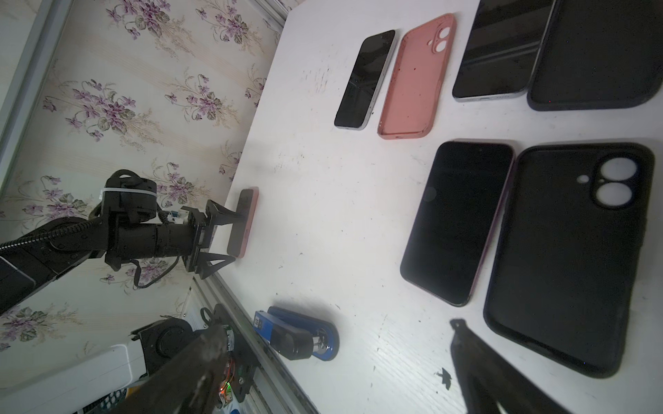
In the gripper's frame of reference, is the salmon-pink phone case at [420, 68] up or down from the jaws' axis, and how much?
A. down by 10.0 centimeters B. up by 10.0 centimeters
B.
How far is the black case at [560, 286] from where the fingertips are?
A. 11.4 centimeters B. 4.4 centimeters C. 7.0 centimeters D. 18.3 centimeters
D.
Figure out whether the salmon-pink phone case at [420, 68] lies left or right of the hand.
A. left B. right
B.
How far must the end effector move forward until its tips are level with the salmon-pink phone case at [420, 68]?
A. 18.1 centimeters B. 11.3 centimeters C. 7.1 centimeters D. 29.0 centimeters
D.
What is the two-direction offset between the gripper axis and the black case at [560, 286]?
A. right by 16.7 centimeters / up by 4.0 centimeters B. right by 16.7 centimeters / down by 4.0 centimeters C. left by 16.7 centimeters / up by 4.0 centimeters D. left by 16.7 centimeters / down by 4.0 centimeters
B.
